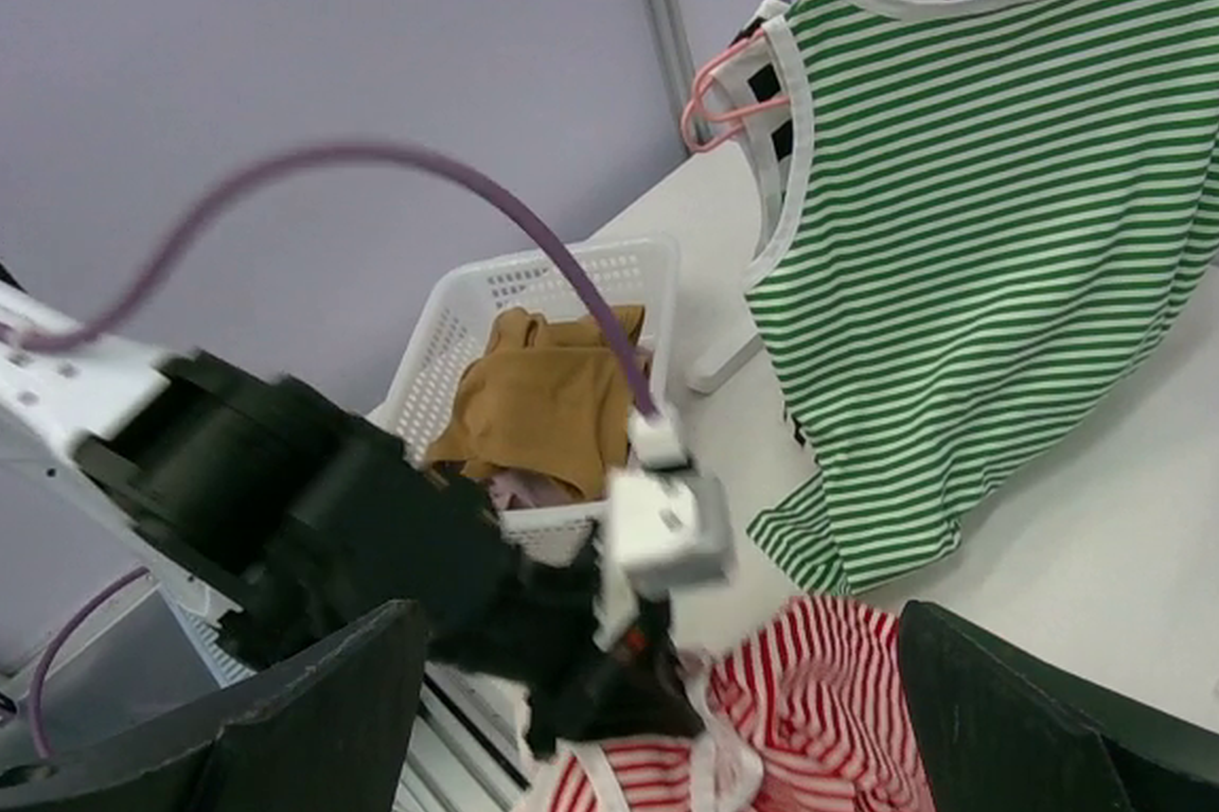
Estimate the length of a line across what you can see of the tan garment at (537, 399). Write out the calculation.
True span ≈ 13.0 cm
Edge pixels: (523, 469), (553, 324)
Span in pixels = √((553 - 523)² + (469 - 324)²) = 148 px
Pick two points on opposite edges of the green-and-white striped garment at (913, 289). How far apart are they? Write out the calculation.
True span ≈ 31.0 cm
Edge pixels: (749, 289), (1192, 289)
Span in pixels = 1192 - 749 = 443 px
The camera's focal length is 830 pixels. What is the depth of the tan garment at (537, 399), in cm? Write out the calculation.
Distance = focal length × true span / span in pixels = 830 × 13.0 / 148 = 72.9 cm
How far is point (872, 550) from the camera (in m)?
0.58
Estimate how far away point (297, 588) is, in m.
0.31
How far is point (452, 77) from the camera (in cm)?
86.6
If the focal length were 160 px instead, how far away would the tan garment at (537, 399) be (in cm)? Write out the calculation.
Distance = focal length × true span / span in pixels = 160 × 13.0 / 148 = 14.1 cm
